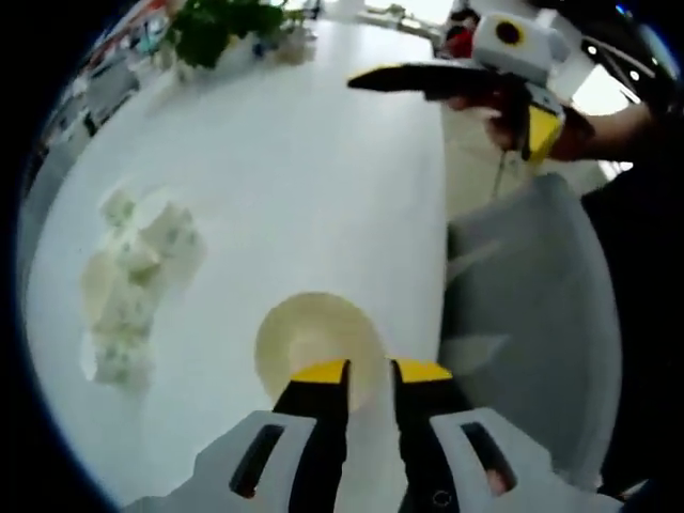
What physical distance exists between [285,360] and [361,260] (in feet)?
0.47

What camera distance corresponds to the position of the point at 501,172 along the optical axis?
170.2 cm

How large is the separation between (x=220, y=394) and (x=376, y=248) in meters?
0.22

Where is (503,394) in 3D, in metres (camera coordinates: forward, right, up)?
(0.163, 0.133, -0.128)

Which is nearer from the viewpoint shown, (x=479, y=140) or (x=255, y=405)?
(x=255, y=405)

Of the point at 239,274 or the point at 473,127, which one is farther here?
the point at 473,127

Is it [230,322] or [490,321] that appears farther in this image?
[490,321]

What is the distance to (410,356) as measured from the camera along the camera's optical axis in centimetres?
20.7

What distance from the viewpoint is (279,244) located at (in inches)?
8.85

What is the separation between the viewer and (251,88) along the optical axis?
341mm

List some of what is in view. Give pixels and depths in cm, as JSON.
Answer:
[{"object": "white counter", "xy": [289, 182], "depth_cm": 25.6}]

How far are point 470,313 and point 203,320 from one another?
28.3 cm

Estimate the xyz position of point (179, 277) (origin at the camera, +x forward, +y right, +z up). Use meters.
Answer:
(0.187, -0.205, -0.016)

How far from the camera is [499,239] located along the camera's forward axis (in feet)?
0.73

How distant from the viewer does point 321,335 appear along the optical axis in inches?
4.68

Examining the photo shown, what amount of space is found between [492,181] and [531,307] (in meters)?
1.85

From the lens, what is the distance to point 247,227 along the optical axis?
0.23 m

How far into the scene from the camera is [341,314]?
12.4 centimetres
